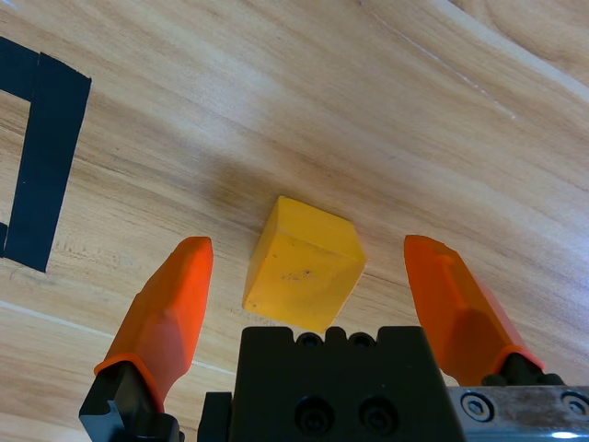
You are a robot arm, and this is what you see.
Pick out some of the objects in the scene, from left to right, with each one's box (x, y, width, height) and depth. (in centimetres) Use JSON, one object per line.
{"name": "black tape", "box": [0, 39, 91, 233], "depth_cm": 14.5}
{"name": "black tape", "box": [0, 38, 39, 63], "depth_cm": 13.9}
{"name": "yellow block", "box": [244, 196, 122, 136], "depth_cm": 14.0}

